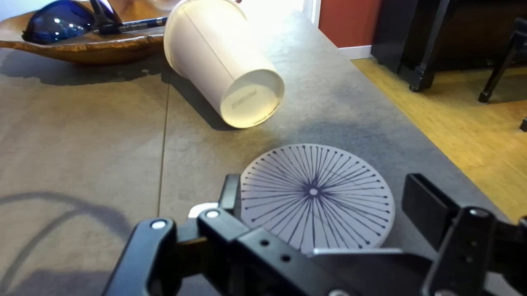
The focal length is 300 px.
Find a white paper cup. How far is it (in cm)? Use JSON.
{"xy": [220, 57], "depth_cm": 23.9}
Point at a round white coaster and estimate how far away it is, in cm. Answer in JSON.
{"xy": [314, 197], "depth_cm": 19.5}
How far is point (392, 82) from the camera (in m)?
1.87
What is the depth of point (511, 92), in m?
1.75
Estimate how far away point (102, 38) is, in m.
0.38
